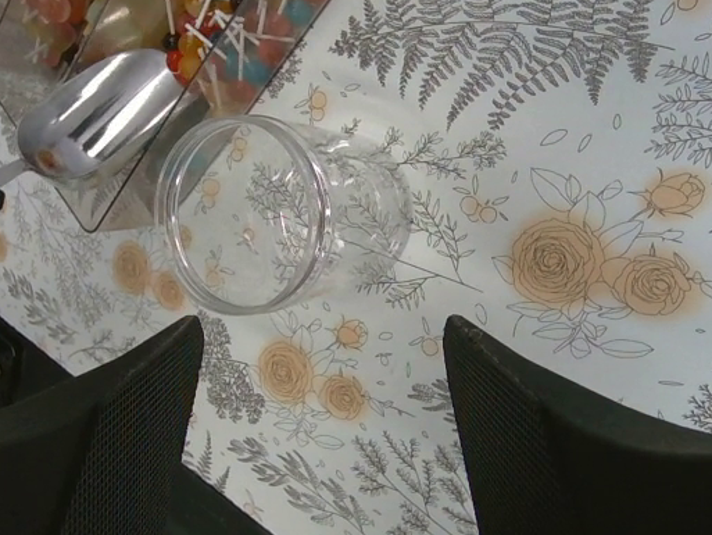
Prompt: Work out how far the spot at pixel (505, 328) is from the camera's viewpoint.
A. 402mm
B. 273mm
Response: B

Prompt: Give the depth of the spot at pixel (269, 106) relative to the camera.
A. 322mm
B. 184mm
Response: A

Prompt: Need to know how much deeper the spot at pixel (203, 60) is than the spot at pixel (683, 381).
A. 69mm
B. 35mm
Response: A

